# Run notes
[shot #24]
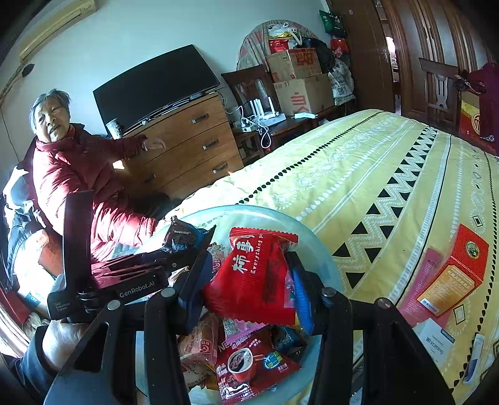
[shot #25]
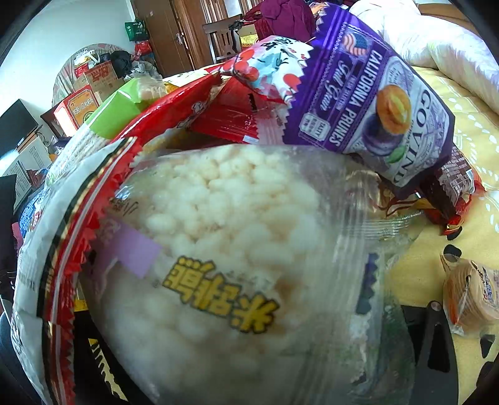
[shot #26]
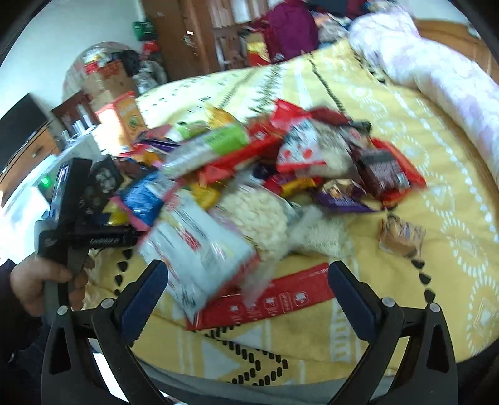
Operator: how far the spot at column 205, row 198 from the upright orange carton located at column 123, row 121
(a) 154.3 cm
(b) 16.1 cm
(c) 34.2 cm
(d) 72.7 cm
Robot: (c)
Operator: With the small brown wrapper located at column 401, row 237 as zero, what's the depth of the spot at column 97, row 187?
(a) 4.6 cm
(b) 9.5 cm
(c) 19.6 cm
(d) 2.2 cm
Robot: (b)
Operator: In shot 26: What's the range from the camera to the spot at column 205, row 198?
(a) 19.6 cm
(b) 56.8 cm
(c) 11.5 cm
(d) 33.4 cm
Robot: (a)
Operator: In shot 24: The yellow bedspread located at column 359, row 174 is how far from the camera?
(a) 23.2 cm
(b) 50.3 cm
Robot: (b)
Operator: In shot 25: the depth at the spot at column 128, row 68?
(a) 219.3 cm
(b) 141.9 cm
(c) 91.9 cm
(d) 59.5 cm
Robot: (b)
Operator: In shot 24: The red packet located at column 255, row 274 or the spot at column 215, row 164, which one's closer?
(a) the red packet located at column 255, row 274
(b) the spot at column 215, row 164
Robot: (a)
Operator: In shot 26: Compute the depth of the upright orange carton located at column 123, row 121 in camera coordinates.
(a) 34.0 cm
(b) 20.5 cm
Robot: (a)
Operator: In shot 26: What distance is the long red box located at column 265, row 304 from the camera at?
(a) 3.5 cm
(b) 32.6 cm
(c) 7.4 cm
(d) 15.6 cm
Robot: (d)
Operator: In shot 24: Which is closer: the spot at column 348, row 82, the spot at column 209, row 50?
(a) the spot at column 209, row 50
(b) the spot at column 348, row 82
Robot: (a)
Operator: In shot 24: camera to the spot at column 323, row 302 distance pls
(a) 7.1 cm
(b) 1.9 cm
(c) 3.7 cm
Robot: (a)
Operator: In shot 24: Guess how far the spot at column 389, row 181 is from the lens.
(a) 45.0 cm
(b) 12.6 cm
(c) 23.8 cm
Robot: (a)
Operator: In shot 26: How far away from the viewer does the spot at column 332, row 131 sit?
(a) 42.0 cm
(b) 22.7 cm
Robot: (b)
